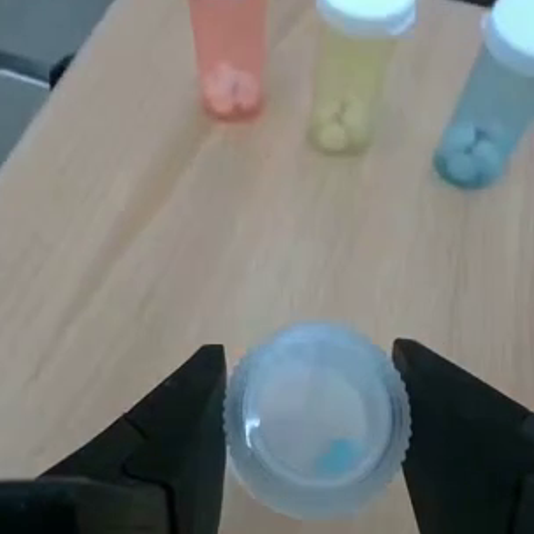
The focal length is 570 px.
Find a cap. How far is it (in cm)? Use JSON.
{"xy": [318, 406], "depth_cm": 9.3}
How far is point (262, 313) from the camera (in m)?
0.17
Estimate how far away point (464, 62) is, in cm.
21.7
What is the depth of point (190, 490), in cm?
7.2
